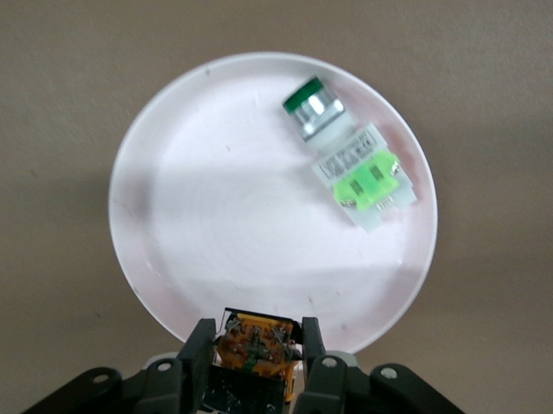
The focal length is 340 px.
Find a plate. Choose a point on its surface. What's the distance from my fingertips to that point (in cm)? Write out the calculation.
Where the fingertips would meet: pixel (258, 337), depth ≈ 16.4 cm
Plate: pixel (225, 220), depth ≈ 20.7 cm
Ahead = object depth − fingertip depth = 20.7 − 16.4 = 4.3 cm
Right of the fingertips ≈ -2.3 cm
Down from the fingertips ≈ -5.6 cm
Straight-line distance = √(ahead² + right² + down²) = √(4.3² + (-2.3)² + (-5.6)²) = 7.4 cm
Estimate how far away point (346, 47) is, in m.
0.180
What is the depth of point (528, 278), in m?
0.202
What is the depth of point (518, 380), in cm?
21.9
